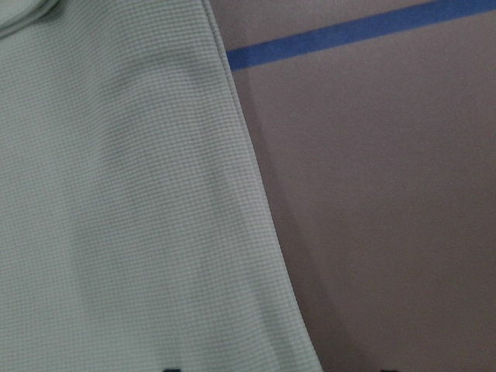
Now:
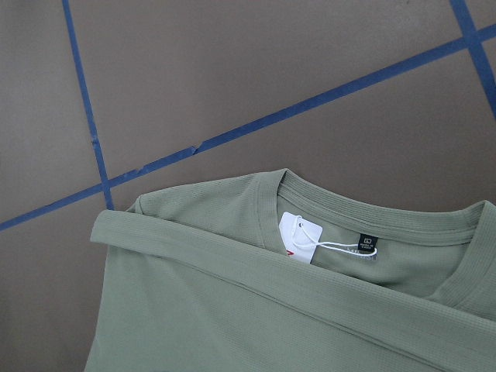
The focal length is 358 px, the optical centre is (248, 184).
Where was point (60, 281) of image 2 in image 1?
out of view
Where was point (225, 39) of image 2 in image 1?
out of view
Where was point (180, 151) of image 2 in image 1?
out of view
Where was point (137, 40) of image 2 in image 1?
out of view
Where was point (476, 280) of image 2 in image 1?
out of view
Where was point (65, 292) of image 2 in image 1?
out of view
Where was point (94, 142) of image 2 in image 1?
out of view
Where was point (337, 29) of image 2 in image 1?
out of view
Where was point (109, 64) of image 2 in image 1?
out of view
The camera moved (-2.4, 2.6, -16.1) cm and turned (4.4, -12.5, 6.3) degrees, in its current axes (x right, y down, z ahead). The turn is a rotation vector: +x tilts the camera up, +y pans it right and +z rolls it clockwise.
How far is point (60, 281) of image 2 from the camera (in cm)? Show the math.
Same point in image 1: out of view, so can't triangulate
Estimated depth ≈ 44.1 cm
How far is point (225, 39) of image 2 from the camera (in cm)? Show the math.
Same point in image 1: out of view, so can't triangulate
Estimated depth ≈ 37.0 cm
